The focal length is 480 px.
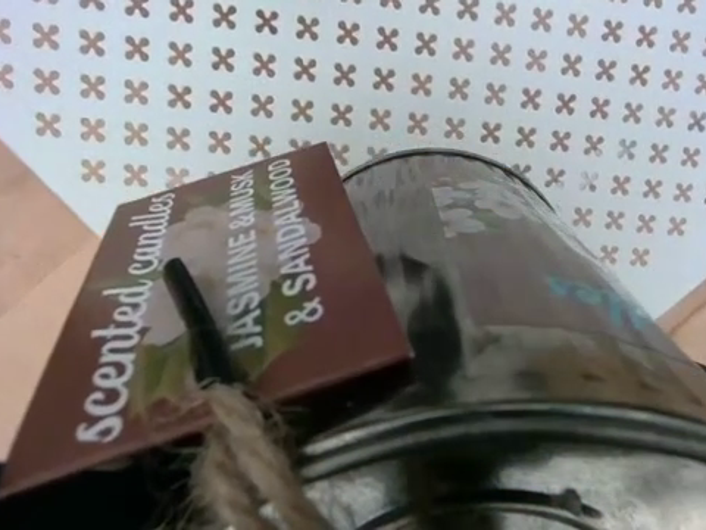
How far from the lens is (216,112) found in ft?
0.46

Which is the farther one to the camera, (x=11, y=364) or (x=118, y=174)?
(x=11, y=364)

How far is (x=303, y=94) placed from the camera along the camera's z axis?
0.14 meters

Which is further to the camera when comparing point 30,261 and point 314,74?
point 30,261

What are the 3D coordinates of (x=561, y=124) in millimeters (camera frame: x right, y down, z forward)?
(66, -45, 147)

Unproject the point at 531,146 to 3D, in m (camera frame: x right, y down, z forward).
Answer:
(0.057, -0.038, 0.148)

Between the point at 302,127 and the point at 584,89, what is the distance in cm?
9.0

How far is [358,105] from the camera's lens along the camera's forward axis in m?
0.14

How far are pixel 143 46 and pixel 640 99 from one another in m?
0.15

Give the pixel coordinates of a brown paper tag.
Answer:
(337, 327)

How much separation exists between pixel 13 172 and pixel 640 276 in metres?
0.31

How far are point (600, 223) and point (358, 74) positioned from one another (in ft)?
0.30

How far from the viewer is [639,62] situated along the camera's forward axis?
0.14 m

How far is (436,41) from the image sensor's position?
0.461 ft

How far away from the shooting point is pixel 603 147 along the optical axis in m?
0.15

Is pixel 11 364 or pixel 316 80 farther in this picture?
pixel 11 364

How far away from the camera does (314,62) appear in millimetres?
139

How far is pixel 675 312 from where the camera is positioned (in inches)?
12.08
